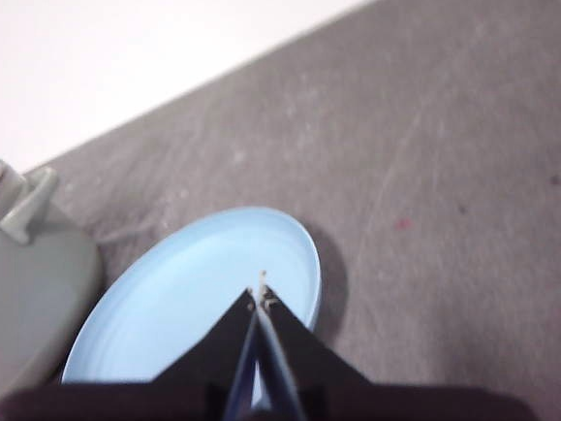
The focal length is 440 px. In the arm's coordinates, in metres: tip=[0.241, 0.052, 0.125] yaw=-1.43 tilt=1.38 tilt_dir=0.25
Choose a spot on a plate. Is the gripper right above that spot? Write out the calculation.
Plate: pixel (194, 294)
Going straight down, the gripper lands: below the image
Offset right in the image ≈ -0.109 m
Offset up in the image ≈ 0.150 m
Image right, in the arm's axes = (cos(yaw), sin(yaw)) = (cos(-1.43), sin(-1.43)) = (0.140, -0.990)
Image up, in the arm's axes = (-sin(yaw), cos(yaw)) = (0.990, 0.140)
Move = offset right * image right + offset up * image up = -0.109 * (0.140, -0.990) + 0.150 * (0.990, 0.140) = (0.133, 0.129) m
Goal = tip + move = (0.241, 0.052) + (0.133, 0.129) = (0.374, 0.181) m
Distance to move = sqrt(0.133^2 + 0.129^2) = 0.185 m
Lined up (within 0.02 m)? 0.185 >= 0.02, so no
